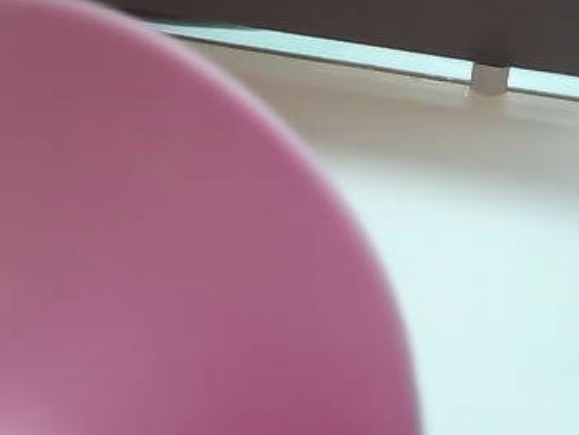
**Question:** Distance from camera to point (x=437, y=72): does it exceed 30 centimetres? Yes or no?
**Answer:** yes

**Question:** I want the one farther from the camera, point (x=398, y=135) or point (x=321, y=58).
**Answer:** point (x=321, y=58)

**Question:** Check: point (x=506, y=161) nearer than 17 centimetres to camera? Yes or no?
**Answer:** no

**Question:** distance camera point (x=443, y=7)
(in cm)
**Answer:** 43 centimetres

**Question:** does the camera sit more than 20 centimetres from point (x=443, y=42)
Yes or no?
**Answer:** yes

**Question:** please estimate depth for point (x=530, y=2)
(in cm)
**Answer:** 41 centimetres

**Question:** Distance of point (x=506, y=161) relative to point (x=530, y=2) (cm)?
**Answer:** 9 centimetres

